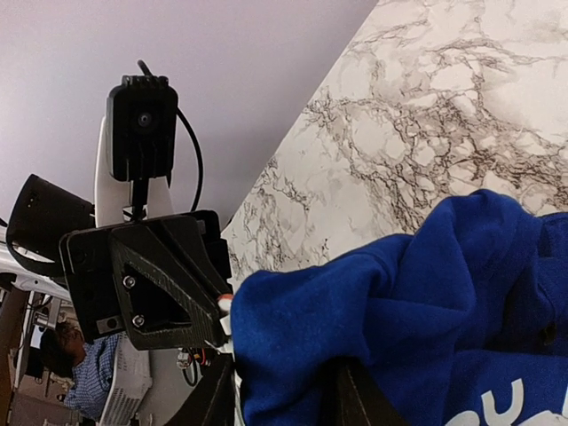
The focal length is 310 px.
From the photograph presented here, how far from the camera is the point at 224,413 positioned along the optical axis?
75 mm

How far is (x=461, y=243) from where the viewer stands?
14.3cm

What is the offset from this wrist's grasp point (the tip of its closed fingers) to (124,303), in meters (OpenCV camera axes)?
(-0.079, -0.004, 0.046)

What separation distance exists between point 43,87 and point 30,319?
0.67 metres

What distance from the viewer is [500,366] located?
10.7 centimetres

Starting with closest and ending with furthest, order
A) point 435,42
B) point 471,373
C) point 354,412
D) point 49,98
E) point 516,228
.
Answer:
point 354,412, point 471,373, point 516,228, point 435,42, point 49,98

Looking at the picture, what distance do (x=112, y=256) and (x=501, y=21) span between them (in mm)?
413

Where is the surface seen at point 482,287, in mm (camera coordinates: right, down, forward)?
(109, 40, 134)

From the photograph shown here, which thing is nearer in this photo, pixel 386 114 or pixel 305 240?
pixel 386 114

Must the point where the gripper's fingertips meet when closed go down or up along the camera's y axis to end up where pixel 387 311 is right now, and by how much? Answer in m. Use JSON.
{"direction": "up", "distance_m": 0.021}

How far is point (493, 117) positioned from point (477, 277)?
0.17 m

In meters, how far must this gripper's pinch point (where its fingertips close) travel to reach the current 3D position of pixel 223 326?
0.02

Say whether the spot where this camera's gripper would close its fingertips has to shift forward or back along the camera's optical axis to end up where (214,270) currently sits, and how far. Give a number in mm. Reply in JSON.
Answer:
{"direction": "forward", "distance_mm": 30}

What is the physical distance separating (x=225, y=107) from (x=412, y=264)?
1.679ft

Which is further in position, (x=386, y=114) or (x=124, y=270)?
(x=386, y=114)

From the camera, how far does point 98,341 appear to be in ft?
2.08

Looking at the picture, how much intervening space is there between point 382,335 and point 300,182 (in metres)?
0.37

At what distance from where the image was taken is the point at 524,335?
12.0 centimetres

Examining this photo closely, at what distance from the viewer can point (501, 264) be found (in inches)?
5.15

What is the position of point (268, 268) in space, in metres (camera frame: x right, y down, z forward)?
(-0.012, 0.081, 0.425)

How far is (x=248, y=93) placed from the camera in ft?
1.82

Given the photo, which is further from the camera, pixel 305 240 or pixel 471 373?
pixel 305 240

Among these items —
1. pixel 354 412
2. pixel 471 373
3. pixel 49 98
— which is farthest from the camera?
pixel 49 98

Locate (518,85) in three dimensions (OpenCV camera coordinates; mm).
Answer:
(220, -114, 202)

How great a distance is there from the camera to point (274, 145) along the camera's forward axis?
0.62 meters

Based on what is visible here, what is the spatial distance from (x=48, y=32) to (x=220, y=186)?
1.547 ft

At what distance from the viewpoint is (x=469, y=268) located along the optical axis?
13.7 centimetres
